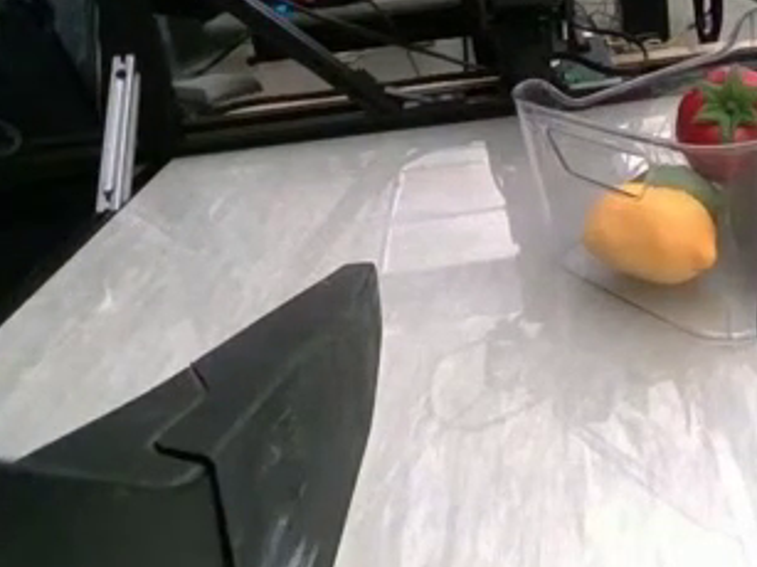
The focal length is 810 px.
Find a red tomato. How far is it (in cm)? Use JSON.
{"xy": [736, 109], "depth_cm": 41.5}
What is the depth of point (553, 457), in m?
0.328
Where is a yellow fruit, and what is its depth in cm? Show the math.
Position in the image: (647, 223)
Edges: (650, 186), (650, 282)
Apparent size = 282 − 186 = 96 px
Actual size ≈ 4.9 cm
Distance from the camera = focal length × actual size / apparent size = 810 × 4.9 / 96 = 41.3 cm
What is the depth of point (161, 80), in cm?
70.1
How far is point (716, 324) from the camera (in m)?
0.400
